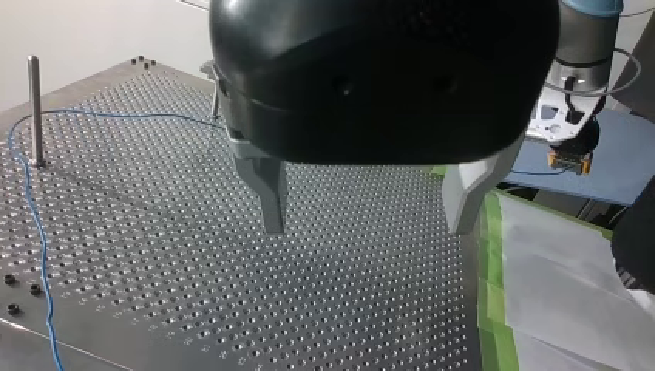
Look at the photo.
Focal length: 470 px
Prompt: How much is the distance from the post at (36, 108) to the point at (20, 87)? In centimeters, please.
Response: About 139.6 centimetres

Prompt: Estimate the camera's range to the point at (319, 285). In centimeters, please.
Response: About 62.3 centimetres

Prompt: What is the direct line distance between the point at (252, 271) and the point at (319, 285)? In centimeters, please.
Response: About 8.9 centimetres

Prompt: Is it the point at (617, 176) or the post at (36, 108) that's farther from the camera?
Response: The point at (617, 176)

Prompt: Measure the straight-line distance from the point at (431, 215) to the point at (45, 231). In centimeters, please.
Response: About 60.2 centimetres

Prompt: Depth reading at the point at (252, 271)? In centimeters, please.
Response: About 60.9 centimetres

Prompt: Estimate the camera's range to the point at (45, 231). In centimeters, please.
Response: About 56.6 centimetres

